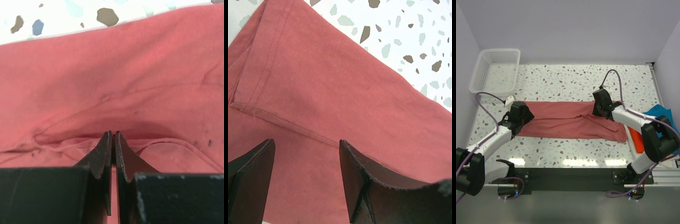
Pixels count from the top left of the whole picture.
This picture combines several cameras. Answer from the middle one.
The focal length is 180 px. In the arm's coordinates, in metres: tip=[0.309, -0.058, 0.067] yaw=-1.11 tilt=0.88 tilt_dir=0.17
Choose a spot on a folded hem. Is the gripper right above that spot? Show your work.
Folded hem: at (281, 123)
Where the gripper would land: (291, 134)
Offset right in the image ≈ -0.012 m
Offset up in the image ≈ 0.012 m
Image right, in the arm's axes = (cos(yaw), sin(yaw)) = (cos(-1.11), sin(-1.11)) = (0.445, -0.896)
Image up, in the arm's axes = (-sin(yaw), cos(yaw)) = (0.896, 0.445)
Move = offset right × image right + offset up × image up = -0.012 × (0.445, -0.896) + 0.012 × (0.896, 0.445) = (0.005, 0.016) m
Target = tip + move = (0.309, -0.058) + (0.005, 0.016) = (0.314, -0.042) m
Length of the move = √(0.005² + 0.016²) = 0.017 m
Lined up (within 0.02 m)? 0.017 < 0.02, so yes
